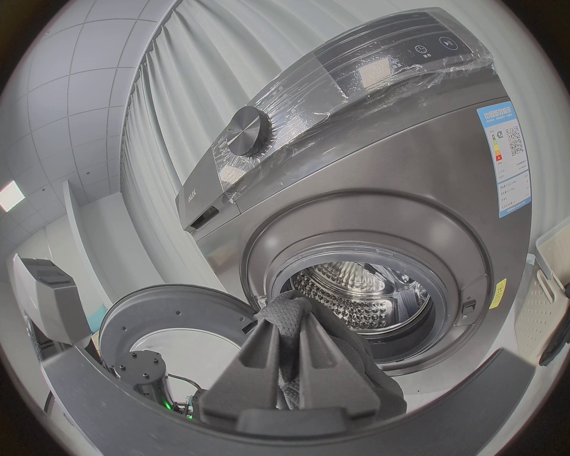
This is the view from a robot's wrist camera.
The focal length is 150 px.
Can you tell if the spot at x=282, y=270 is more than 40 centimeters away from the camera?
nope
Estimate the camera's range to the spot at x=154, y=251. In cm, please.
Roughly 211.9 centimeters.
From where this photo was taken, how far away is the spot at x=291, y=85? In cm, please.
Roughly 12.6 centimeters.
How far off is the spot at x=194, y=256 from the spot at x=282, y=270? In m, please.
Somewhere around 1.381 meters.
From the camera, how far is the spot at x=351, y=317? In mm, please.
Somewhere near 455 millimeters.
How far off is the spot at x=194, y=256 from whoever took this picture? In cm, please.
The spot at x=194, y=256 sits about 131.9 centimeters away.
